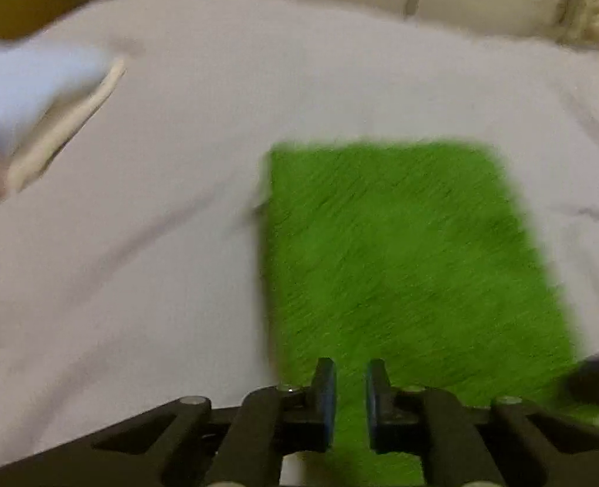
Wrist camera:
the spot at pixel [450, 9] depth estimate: 1965 mm.
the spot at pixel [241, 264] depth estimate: 307 mm.
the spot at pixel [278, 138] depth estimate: 471 mm.
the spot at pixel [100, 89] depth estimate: 496 mm.
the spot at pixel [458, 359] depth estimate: 210 mm.
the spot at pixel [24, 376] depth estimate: 200 mm.
